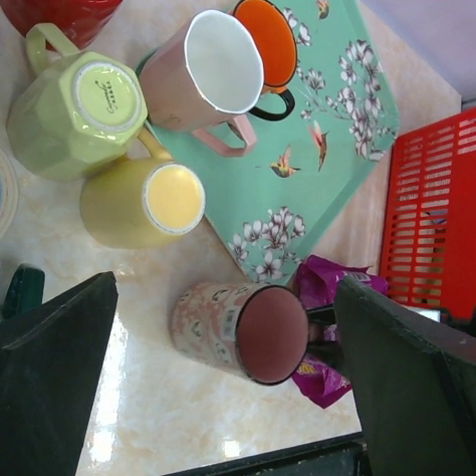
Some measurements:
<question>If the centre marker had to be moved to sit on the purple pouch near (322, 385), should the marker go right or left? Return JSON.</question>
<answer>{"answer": "right"}</answer>
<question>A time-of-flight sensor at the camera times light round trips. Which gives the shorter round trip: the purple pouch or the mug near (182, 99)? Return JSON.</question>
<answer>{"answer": "the mug"}</answer>
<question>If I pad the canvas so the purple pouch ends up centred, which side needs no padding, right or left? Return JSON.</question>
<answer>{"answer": "left"}</answer>
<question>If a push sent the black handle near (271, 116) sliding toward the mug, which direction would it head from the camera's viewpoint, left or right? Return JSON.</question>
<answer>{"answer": "left"}</answer>
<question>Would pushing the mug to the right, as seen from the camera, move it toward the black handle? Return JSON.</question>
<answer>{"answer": "yes"}</answer>
